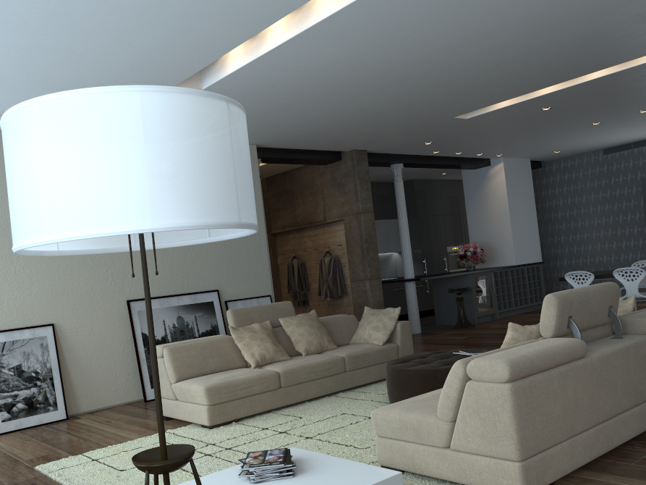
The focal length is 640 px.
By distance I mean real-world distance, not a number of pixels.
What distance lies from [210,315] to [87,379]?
5.24 ft

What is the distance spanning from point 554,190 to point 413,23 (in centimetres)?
952

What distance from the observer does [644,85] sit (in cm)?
766

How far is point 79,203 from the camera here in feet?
5.16

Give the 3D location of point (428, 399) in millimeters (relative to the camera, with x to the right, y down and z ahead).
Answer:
(629, 933, 3804)

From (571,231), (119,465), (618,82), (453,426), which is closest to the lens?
(453,426)

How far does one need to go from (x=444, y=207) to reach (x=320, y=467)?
11.7 meters

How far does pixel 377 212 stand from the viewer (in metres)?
13.7

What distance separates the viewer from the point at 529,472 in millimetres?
3038

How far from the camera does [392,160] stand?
35.0ft

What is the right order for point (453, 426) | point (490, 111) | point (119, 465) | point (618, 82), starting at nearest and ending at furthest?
point (453, 426) < point (119, 465) < point (618, 82) < point (490, 111)

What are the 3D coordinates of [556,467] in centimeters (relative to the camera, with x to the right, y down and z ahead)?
(117, 112, 319)

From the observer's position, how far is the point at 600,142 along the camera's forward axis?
11.8 m

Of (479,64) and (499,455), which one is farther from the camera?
(479,64)

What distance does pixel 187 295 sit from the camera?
7.67 m

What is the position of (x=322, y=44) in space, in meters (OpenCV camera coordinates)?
(-0.01, -1.56, 5.10)

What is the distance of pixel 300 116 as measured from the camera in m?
7.35

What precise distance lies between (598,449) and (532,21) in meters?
3.31

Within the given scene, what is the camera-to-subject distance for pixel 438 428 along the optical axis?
3.37 meters

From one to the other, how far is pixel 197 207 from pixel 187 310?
243 inches

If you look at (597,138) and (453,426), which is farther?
(597,138)

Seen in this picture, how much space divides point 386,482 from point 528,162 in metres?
10.8

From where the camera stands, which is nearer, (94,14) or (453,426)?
(453,426)
